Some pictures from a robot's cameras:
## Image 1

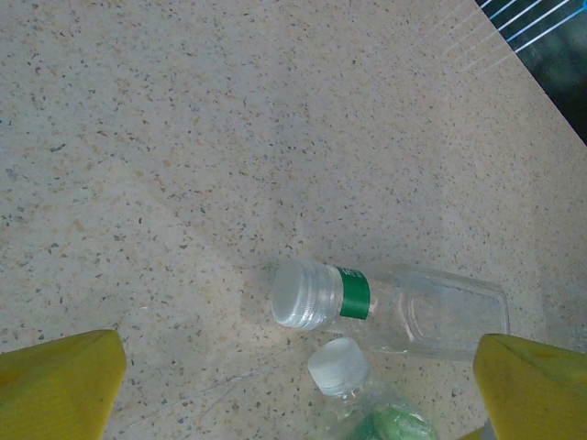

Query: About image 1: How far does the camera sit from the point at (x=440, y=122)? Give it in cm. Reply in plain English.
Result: Around 35.5 cm.
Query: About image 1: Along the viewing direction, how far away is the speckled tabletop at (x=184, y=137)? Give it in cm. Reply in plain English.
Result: Its depth is about 22.9 cm.
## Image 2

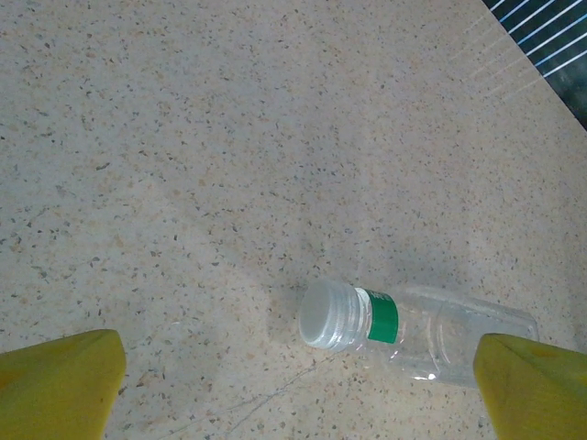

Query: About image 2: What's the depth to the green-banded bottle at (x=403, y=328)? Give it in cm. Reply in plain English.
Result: About 20.9 cm.
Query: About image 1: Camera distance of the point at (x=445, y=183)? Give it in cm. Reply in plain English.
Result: It's about 33.8 cm away.
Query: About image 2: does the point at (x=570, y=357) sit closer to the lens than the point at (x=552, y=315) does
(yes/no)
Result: Yes
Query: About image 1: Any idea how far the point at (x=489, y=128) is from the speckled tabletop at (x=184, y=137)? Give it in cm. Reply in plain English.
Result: They're about 33.7 cm apart.
